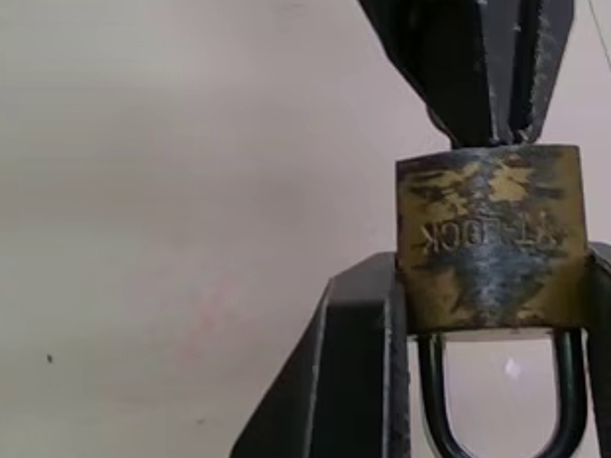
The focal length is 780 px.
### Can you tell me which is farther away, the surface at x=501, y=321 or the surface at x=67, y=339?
the surface at x=67, y=339

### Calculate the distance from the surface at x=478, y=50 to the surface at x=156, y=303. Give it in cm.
about 11.2 cm

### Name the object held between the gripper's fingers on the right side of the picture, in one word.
Padlock

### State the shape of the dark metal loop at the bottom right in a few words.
U-shaped

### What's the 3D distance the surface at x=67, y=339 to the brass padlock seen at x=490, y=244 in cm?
about 10.9 cm

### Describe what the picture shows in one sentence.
A worn brass-colored padlock is held upside down by black gripper fingers above a plain, pale surface.

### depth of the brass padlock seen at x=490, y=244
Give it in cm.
about 9.0 cm

